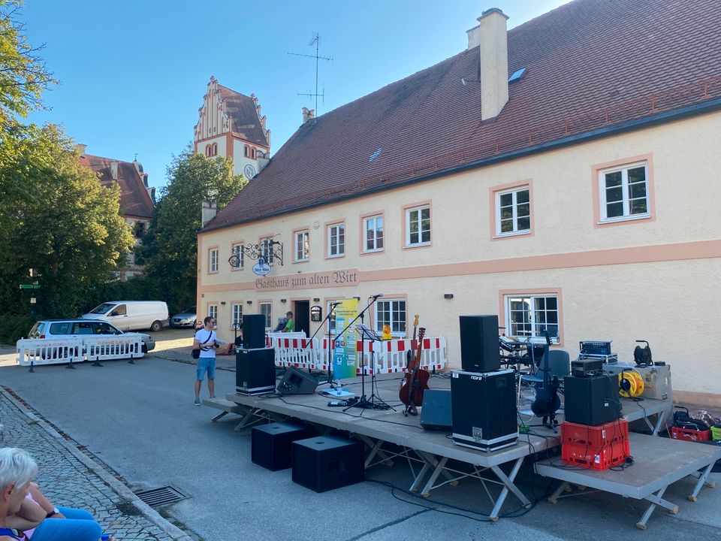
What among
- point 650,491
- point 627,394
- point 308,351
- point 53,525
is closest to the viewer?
point 53,525

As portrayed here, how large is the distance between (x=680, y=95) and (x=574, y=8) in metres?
8.22

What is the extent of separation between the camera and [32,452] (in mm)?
7043

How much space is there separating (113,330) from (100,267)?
460 inches

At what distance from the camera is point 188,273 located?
37.2 metres

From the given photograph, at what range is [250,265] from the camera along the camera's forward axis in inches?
891

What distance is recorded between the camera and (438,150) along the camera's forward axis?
616 inches

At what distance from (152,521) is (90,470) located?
74.8 inches

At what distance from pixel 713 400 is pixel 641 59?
313 inches

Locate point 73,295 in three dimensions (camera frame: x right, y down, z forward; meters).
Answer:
(-16.62, 1.46, 31.11)

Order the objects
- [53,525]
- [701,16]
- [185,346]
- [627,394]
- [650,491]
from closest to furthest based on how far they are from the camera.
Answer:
[53,525] < [650,491] < [627,394] < [701,16] < [185,346]

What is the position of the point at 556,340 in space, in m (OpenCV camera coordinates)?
(4.33, 1.53, 11.84)

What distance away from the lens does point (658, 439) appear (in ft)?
20.3

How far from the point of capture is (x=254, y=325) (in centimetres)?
854

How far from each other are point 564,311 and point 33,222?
26.4 meters

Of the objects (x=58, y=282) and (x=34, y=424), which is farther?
(x=58, y=282)

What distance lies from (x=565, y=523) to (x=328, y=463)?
2.42 metres

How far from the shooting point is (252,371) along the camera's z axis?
8352 millimetres

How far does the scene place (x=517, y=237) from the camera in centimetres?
1281

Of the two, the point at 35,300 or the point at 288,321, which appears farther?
the point at 35,300

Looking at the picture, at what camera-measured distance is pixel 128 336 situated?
1973 centimetres

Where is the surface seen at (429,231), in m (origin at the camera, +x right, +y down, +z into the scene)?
(1.93, -1.09, 15.09)

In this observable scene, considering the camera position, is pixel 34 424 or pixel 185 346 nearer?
pixel 34 424
